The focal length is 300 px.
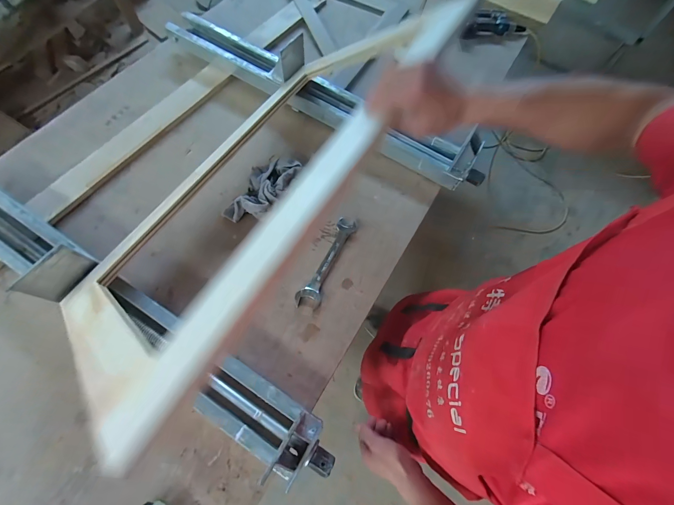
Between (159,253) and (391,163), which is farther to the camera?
(391,163)

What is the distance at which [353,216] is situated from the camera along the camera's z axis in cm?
75.1

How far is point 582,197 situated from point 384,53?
5.447 feet

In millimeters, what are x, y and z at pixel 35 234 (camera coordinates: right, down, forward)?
(-643, -37, 644)

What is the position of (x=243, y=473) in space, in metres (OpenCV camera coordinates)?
(-0.166, 0.396, 0.537)

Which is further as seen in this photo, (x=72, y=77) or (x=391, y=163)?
(x=72, y=77)

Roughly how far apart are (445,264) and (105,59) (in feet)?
8.767

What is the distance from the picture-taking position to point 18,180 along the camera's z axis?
2.431ft

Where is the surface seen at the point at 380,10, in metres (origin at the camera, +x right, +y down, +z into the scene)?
(0.171, -0.931, 1.162)

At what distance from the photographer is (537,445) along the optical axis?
211 millimetres

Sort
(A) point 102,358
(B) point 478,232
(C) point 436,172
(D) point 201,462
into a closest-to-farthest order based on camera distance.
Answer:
(A) point 102,358, (D) point 201,462, (C) point 436,172, (B) point 478,232

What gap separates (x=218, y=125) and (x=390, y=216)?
0.544 m

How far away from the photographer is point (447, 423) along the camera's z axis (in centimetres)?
36.7

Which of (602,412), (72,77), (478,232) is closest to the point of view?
(602,412)

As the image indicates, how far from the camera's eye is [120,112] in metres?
0.856

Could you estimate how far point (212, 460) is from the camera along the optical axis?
1.770 feet

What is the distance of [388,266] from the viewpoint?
27.76 inches

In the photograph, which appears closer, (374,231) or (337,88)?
(374,231)

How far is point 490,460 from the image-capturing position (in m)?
0.263

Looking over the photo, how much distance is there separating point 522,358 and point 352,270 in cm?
45.7

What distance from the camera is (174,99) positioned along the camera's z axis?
86.0 centimetres

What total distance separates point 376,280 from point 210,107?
670 millimetres

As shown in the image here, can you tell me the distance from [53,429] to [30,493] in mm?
94
